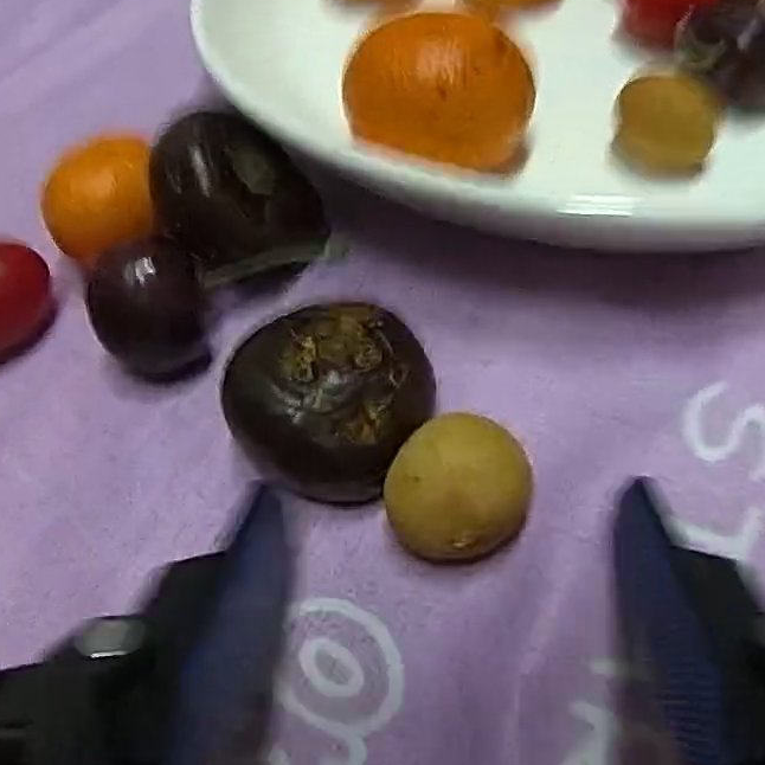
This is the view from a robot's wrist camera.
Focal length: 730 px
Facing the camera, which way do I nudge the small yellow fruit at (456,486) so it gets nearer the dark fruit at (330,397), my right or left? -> right
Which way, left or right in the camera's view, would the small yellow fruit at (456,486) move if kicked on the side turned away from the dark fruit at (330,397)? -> left
